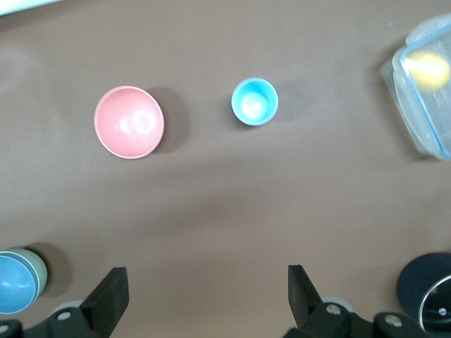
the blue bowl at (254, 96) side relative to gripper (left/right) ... Right
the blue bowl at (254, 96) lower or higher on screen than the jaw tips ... Higher
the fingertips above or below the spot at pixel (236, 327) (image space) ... Above
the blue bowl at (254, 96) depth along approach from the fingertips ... 14.9 in
